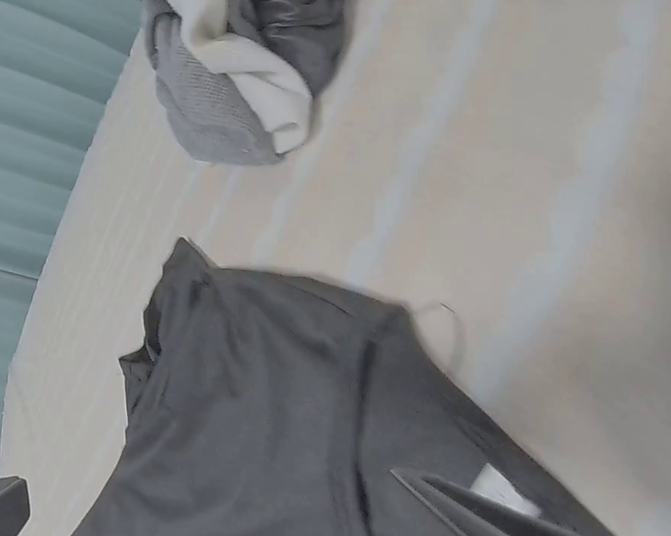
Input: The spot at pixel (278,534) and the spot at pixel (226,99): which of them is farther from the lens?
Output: The spot at pixel (226,99).
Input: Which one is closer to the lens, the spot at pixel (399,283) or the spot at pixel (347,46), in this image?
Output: The spot at pixel (399,283).
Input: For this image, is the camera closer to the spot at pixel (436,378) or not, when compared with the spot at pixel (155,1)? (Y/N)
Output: Y.
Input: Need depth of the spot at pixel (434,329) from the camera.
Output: 160 millimetres.
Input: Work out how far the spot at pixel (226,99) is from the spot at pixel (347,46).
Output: 87 millimetres.
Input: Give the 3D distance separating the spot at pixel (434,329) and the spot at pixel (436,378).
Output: 20 millimetres.
